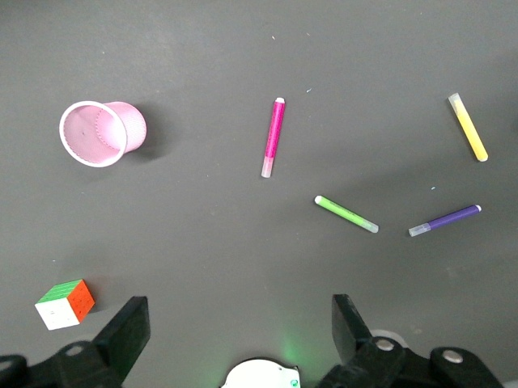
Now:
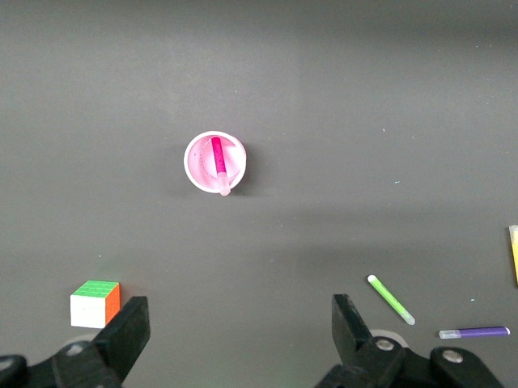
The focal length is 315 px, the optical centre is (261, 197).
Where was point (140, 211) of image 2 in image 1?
[69, 207]
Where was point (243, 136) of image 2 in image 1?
[131, 97]
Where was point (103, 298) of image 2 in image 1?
[66, 298]
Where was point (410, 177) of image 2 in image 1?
[321, 79]
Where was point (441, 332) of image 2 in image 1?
[410, 230]
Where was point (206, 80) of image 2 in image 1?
[69, 51]
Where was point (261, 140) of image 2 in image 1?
[150, 95]
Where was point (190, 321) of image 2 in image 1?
[162, 293]
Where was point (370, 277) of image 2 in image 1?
[317, 199]
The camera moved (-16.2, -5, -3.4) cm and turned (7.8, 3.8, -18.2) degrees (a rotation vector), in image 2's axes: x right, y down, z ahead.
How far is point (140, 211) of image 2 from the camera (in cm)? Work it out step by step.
Same point in image 1: (69, 207)
Lens distortion: small
Without the rotation = (69, 207) rotated by (-7.8, -3.8, 18.2) degrees = (39, 184)
Shift in x = 39 − 140 = -101 px
Pixels from centre = 39 − 261 = -222 px
Depth = (focal length × move right − pixels from centre × move ahead) ÷ shift = (315 × (-16.2) − (-222) × (-3.4)) ÷ (-101) = (-5103 − 754.8) ÷ (-101) = -5857.8 ÷ (-101) = 58.0 cm
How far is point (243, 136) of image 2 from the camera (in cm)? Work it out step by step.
Same point in image 1: (131, 97)
Lens distortion: small
Without the rotation = (131, 97) rotated by (-7.8, -3.8, 18.2) degrees = (143, 102)
Shift in x = 143 − 243 = -100 px
Pixels from centre = 143 − 261 = -118 px
Depth = (focal length × move right − pixels from centre × move ahead) ÷ shift = (315 × (-16.2) − (-118) × (-3.4)) ÷ (-100) = (-5103 − 401.2) ÷ (-100) = -5504.2 ÷ (-100) = 55.0 cm
